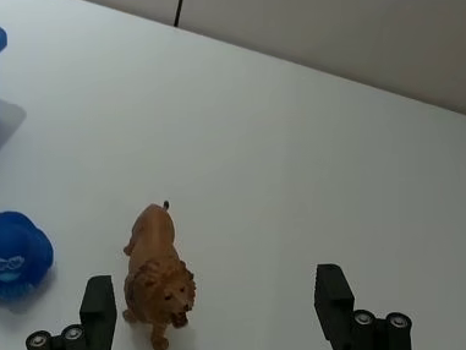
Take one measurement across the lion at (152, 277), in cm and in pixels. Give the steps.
Actual span ~ 3.4 cm
Edge pixels: (126, 277), (192, 277)
Apparent span = 192 - 126 = 66 px
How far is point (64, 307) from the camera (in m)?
0.28
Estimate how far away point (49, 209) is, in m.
0.33
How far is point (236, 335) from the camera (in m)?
0.29
